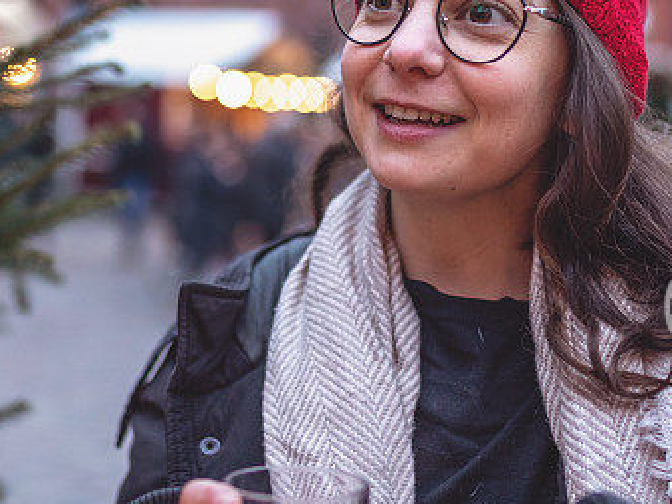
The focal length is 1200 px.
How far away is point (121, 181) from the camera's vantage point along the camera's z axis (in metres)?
15.7

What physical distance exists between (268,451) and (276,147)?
10935mm

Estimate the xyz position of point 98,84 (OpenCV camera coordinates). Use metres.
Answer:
(-0.54, -0.38, 2.72)

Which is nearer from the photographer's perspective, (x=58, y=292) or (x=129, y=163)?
(x=58, y=292)

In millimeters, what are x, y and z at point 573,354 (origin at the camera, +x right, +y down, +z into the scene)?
(326, 140, 1655)

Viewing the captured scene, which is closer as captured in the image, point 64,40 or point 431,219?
point 431,219

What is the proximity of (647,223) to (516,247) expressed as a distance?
19 cm

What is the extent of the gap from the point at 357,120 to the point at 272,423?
1.48 feet

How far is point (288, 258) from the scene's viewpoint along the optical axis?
6.59ft

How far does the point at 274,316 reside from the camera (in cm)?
185

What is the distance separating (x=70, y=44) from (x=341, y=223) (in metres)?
0.93

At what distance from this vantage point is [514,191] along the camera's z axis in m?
1.80

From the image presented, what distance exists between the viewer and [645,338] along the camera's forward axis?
64.5 inches

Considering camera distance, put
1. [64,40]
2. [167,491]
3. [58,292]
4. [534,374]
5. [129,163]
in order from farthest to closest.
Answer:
1. [129,163]
2. [58,292]
3. [64,40]
4. [534,374]
5. [167,491]

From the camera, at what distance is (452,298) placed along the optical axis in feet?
6.01

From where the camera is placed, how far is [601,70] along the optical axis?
1727mm

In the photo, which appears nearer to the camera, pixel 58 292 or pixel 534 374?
pixel 534 374

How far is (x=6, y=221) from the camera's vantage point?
101 inches

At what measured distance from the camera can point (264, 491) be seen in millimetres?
1226

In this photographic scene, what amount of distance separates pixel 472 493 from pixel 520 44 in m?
0.63

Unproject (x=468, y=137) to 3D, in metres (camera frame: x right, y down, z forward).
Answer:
(0.18, -0.16, 1.67)

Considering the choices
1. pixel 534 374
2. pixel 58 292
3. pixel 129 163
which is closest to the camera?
pixel 534 374

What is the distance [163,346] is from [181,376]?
0.09 meters
